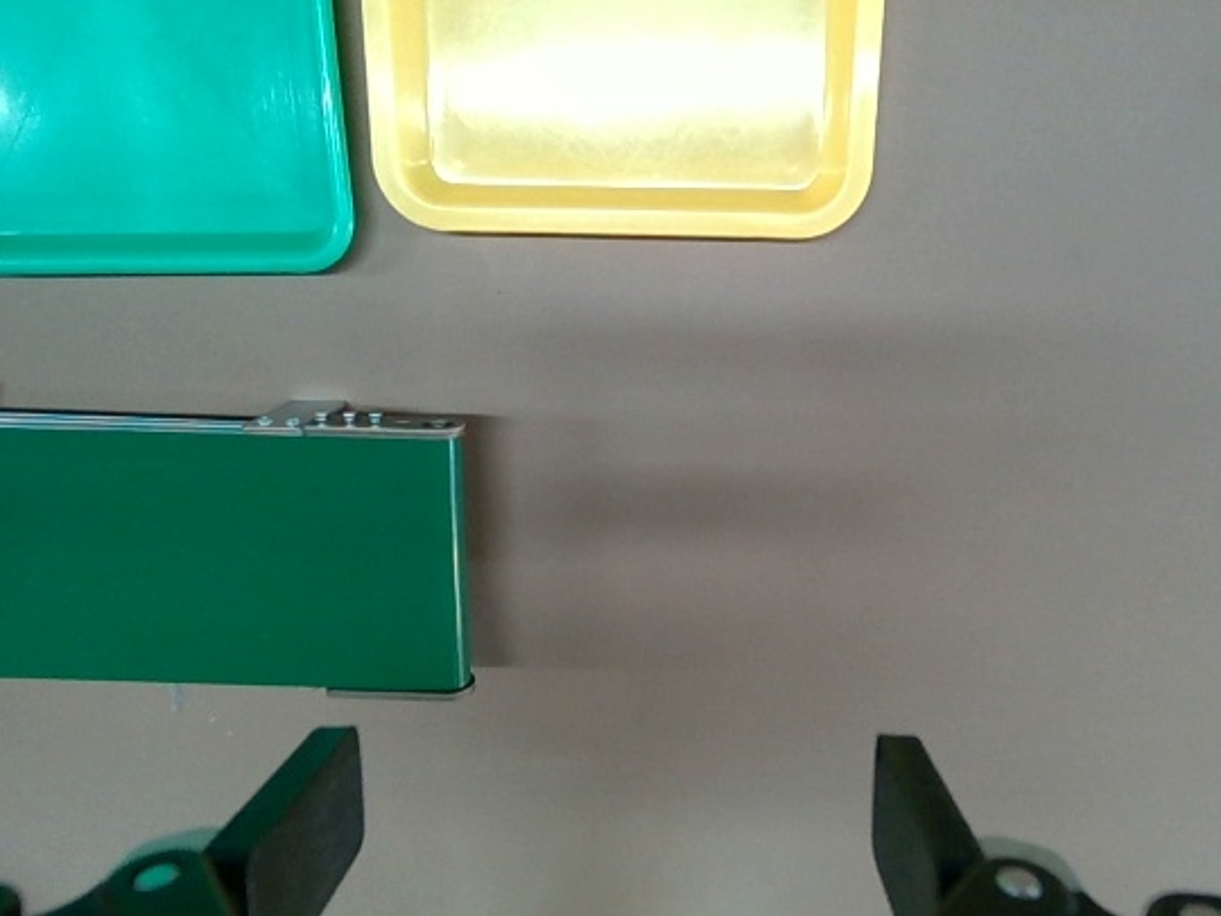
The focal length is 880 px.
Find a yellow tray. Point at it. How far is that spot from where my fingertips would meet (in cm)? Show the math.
Where the fingertips would meet: at (626, 754), depth ≈ 16.4 cm
Yellow tray: at (600, 59), depth ≈ 47.1 cm
Forward = object depth - fingertip depth = 47.1 - 16.4 = 30.7 cm
Right of the fingertips ≈ -3.4 cm
Down from the fingertips ≈ -26.3 cm
Distance = √(forward² + right² + down²) = √(30.7² + (-3.4)² + (-26.3)²) = 40.6 cm
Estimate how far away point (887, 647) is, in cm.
56.1
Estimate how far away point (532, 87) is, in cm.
47.5
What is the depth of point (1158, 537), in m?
0.539
